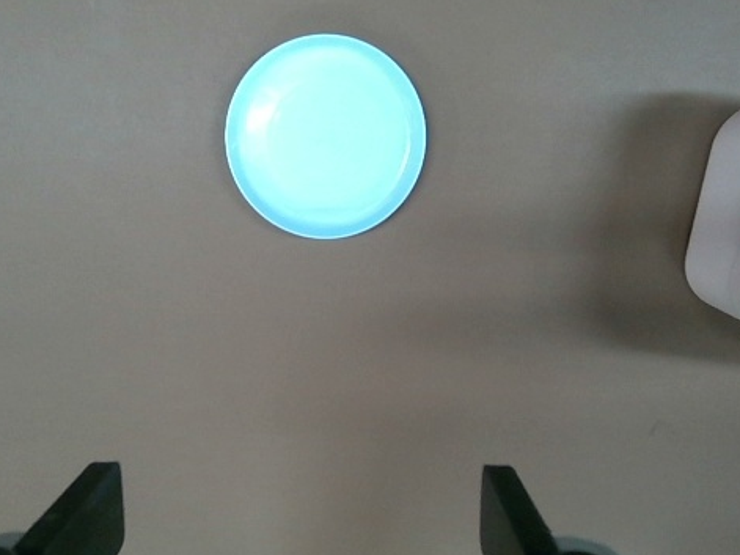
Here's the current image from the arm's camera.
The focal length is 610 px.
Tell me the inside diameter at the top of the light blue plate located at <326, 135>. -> ~0.172m
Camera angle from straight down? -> ~12°
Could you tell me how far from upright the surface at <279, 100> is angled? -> ~86°
